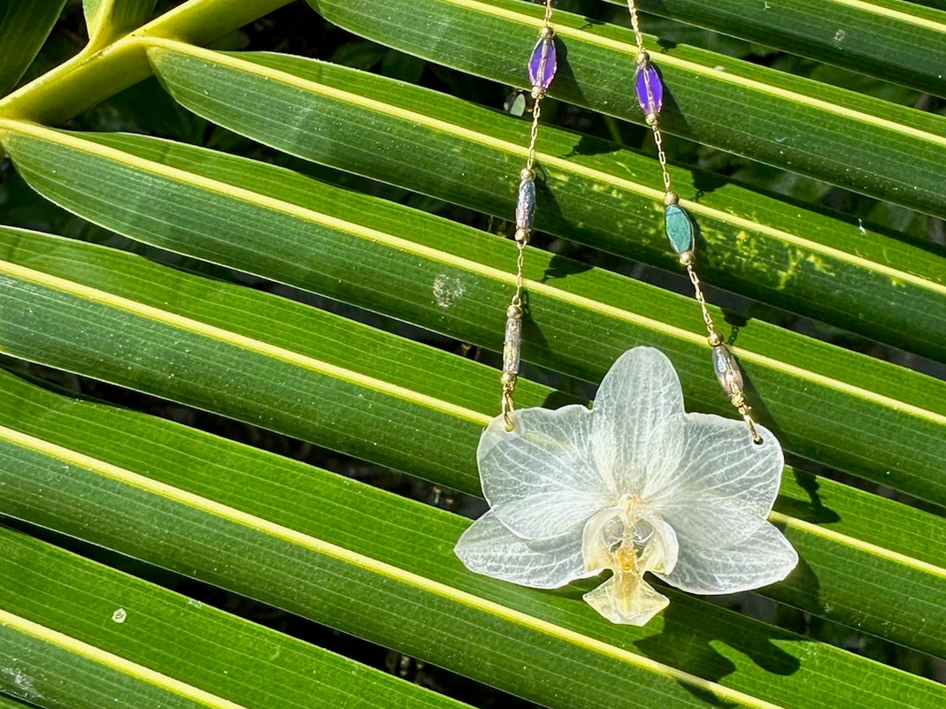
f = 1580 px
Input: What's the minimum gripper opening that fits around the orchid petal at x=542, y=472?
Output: 3.0 cm
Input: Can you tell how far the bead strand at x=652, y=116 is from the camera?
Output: 40.7 cm
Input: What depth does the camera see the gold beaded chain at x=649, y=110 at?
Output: 40.7 cm
